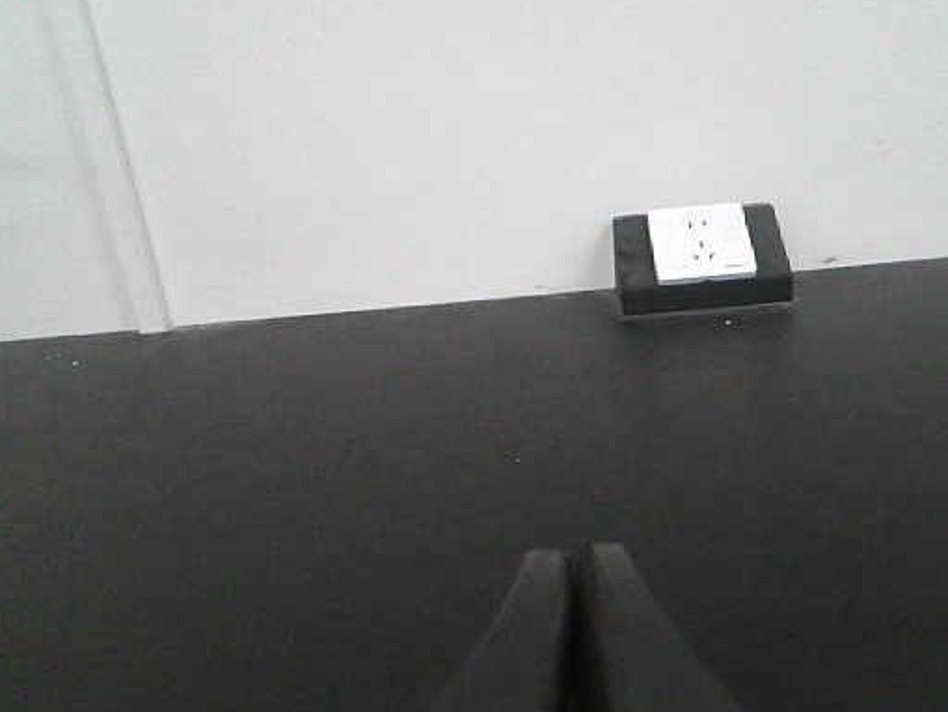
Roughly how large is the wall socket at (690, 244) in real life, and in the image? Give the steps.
Physical size: about 8.6 cm
Opposite edges: (652, 248), (750, 238)
Size in the image = sqrt((750 - 652)^2 + (248 - 238)^2) = 99 px
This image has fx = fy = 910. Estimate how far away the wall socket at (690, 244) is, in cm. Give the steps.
Distance from the camera = focal length * physical size / size in the image = 910 * 8.6 / 99 = 79.1 cm
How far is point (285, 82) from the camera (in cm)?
78.8
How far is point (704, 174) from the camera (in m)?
0.834
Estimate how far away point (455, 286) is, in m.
0.868
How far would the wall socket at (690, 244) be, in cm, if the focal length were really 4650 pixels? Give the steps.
Distance from the camera = focal length * physical size / size in the image = 4650 * 8.6 / 99 = 403.9 cm
